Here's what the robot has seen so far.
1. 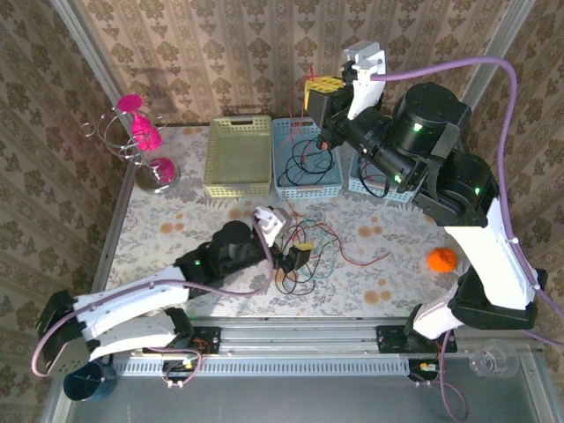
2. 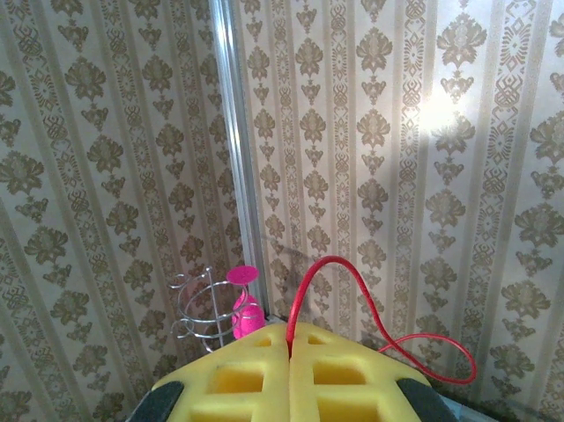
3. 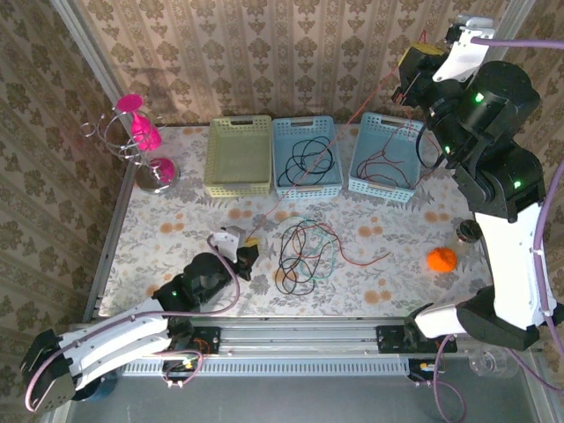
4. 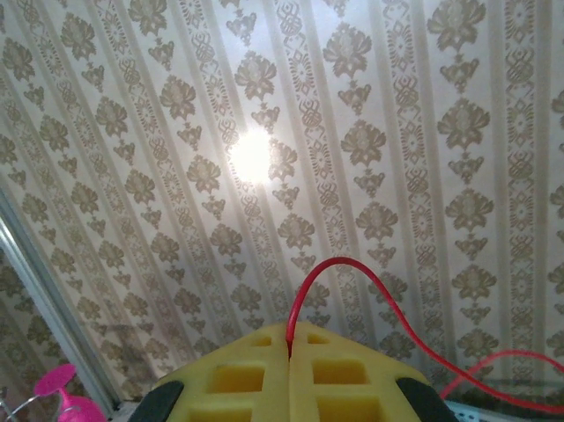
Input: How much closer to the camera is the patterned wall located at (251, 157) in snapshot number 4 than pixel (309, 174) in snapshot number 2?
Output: 20.3cm.
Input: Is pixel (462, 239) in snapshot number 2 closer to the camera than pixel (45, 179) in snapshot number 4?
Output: Yes.
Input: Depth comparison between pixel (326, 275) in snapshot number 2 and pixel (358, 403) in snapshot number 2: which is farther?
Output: Pixel (326, 275) in snapshot number 2.
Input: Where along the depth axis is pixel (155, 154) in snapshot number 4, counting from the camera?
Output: 62.5cm.
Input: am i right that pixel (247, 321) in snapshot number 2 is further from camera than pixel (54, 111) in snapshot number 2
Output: Yes.
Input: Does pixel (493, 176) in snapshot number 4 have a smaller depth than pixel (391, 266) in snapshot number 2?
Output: Yes.
